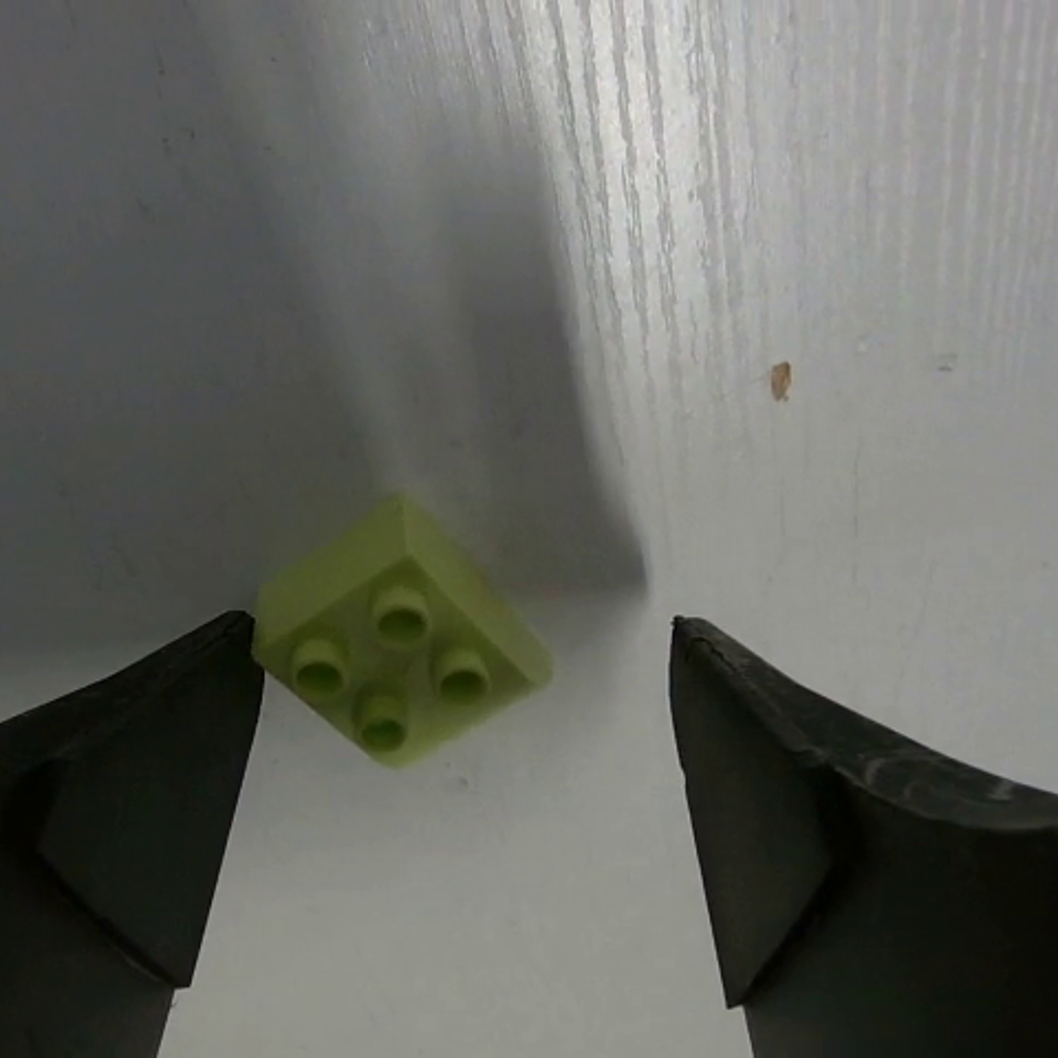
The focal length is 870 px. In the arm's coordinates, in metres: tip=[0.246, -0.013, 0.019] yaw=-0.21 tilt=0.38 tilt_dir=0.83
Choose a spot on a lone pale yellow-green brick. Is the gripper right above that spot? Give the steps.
Lone pale yellow-green brick: at (400, 662)
Spot straight below the gripper: (461, 634)
Offset right in the picture: about -0.011 m
Offset up in the picture: about 0.005 m (measured parallel to the ground, though from here the point appears below the landing spot)
Picture right, in the arm's axes = (cos(yaw), sin(yaw)) = (cos(-0.21), sin(-0.21)) = (0.978, -0.208)
Picture up, in the arm's axes = (-sin(yaw), cos(yaw)) = (0.208, 0.978)
Move = offset right * picture right + offset up * picture up = -0.011 * (0.978, -0.208) + 0.005 * (0.208, 0.978) = (-0.010, 0.007) m
Goal = tip + move = (0.246, -0.013) + (-0.010, 0.007) = (0.236, -0.006) m
Distance to move = sqrt((-0.010)^2 + 0.007^2) = 0.012 m
Lined up (within 0.02 m)? 0.012 < 0.02, so yes
